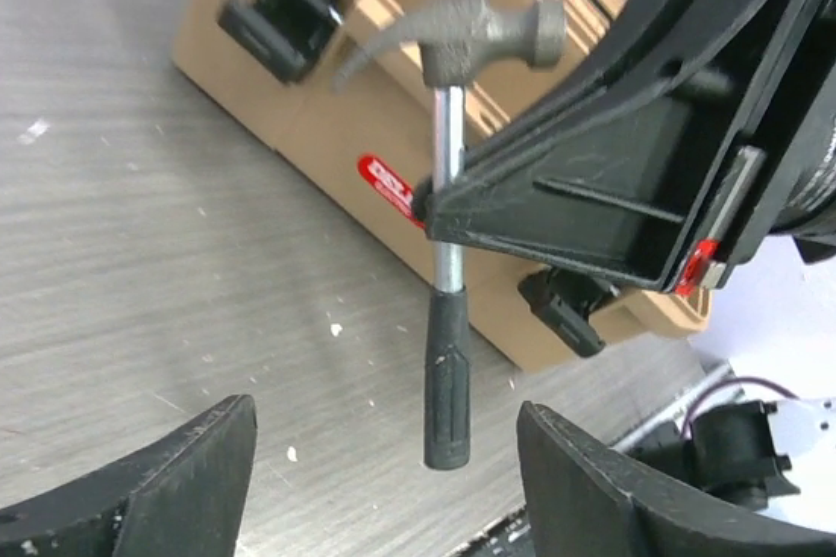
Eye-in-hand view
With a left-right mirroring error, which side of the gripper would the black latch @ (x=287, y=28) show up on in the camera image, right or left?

right

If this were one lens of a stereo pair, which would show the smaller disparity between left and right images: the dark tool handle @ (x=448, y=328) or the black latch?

the black latch

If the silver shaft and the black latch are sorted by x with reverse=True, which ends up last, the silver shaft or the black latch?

the black latch

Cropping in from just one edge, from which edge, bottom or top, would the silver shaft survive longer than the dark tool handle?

bottom

